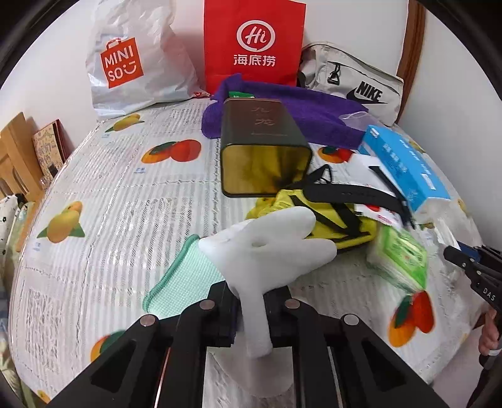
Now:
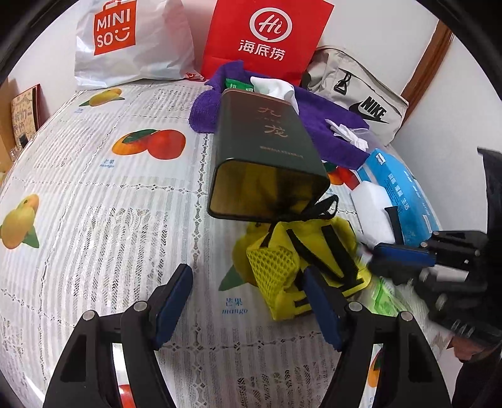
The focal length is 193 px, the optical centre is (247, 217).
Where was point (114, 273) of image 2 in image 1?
[150, 243]
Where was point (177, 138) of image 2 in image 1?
[194, 145]
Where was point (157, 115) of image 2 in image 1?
[175, 130]
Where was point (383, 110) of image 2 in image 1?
[379, 92]
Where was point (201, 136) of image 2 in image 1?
[213, 141]
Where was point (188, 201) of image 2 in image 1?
[207, 188]
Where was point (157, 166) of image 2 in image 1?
[181, 167]
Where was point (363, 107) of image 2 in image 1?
[359, 93]
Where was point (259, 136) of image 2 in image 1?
[251, 127]
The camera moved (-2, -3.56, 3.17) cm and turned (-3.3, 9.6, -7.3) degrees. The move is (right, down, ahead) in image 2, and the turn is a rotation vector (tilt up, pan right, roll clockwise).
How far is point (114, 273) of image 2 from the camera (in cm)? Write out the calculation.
In image 1: (150, 243)
Lens distortion: too large to triangulate
Depth ~ 10.4 cm
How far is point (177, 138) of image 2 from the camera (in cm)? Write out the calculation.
In image 1: (194, 145)
Lens distortion: too large to triangulate
Depth ~ 19.0 cm
